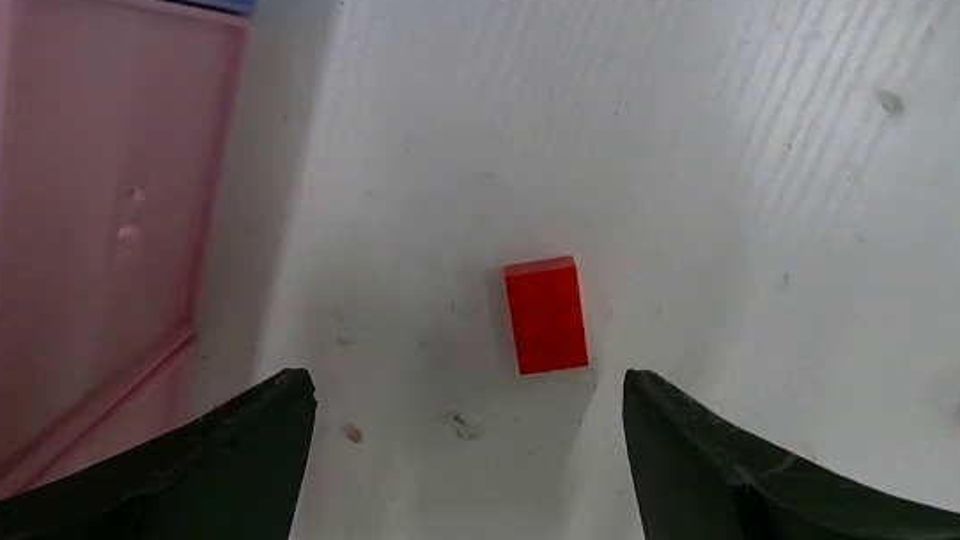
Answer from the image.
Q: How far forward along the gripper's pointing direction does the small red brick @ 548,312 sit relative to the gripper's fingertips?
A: 0.6 in
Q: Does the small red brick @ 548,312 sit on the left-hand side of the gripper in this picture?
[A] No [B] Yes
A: [A]
